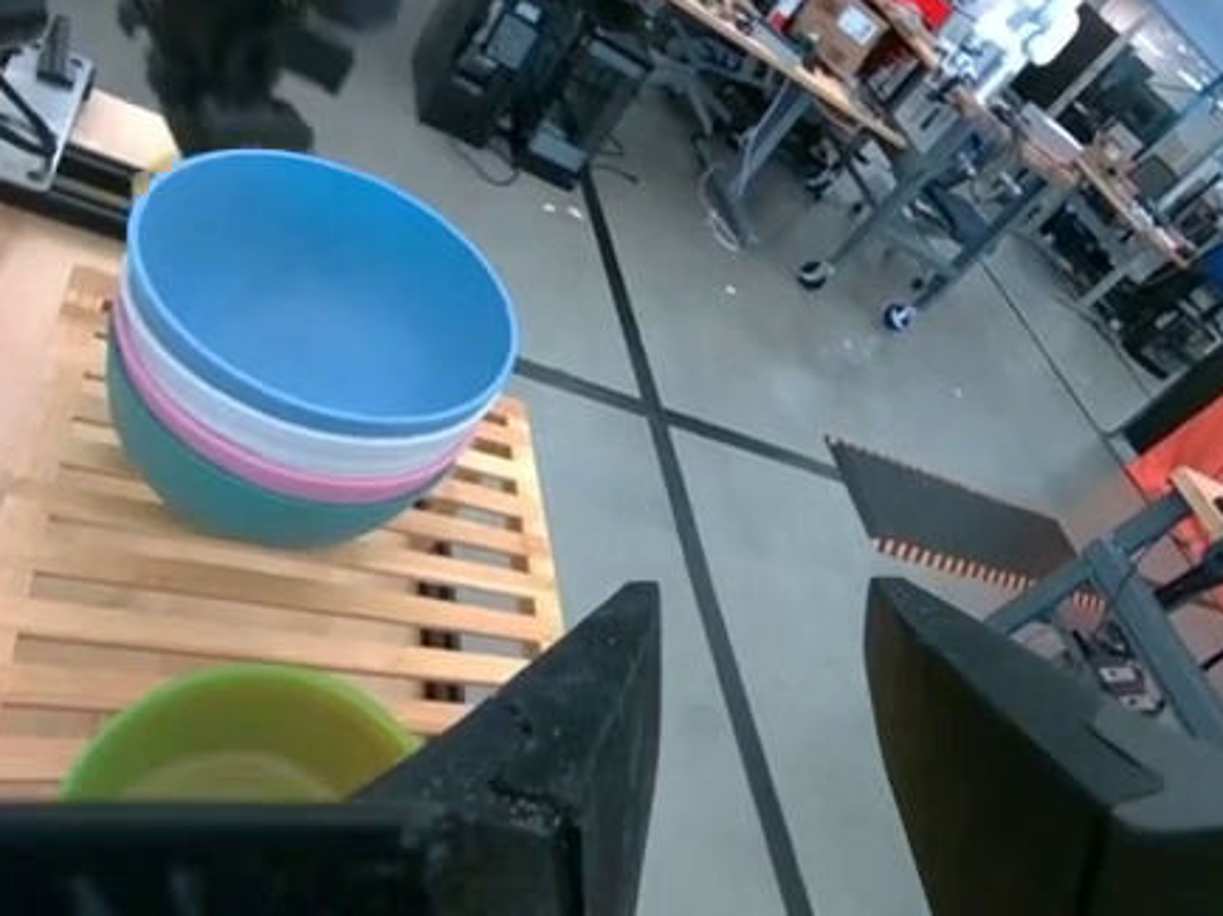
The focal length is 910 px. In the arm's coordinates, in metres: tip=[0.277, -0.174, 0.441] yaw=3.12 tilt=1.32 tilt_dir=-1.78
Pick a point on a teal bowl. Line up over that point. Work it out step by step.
Teal bowl: pixel (238, 511)
Going straight down, the gripper lands: below the picture
Gap right in the picture ≈ -0.059 m
Gap up in the picture ≈ 0.184 m
Picture right, in the arm's axes = (cos(yaw), sin(yaw)) = (cos(3.12), sin(3.12)) = (-1.000, 0.022)
Picture up, in the arm's axes = (-sin(yaw), cos(yaw)) = (-0.022, -1.000)
Move = gap right × picture right + gap up × picture up = -0.059 × (-1.000, 0.022) + 0.184 × (-0.022, -1.000) = (0.055, -0.185) m
New position = tip + move = (0.277, -0.174) + (0.055, -0.185) = (0.332, -0.359) m
Length of the move = √(0.055² + (-0.185)²) = 0.193 m
Lined up before the move (within 0.02 m)? 0.193 ≥ 0.02, so no
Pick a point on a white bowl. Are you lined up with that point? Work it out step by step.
White bowl: pixel (314, 452)
Going straight down, the gripper lands: below the picture
Gap right in the picture ≈ -0.046 m
Gap up in the picture ≈ 0.181 m
Picture right, in the arm's axes = (cos(yaw), sin(yaw)) = (cos(3.12), sin(3.12)) = (-1.000, 0.022)
Picture up, in the arm's axes = (-sin(yaw), cos(yaw)) = (-0.022, -1.000)
Move = gap right × picture right + gap up × picture up = -0.046 × (-1.000, 0.022) + 0.181 × (-0.022, -1.000) = (0.042, -0.182) m
New position = tip + move = (0.277, -0.174) + (0.042, -0.182) = (0.319, -0.356) m
Length of the move = √(0.042² + (-0.182)²) = 0.187 m
Lined up (within 0.02 m)? 0.187 ≥ 0.02, so no
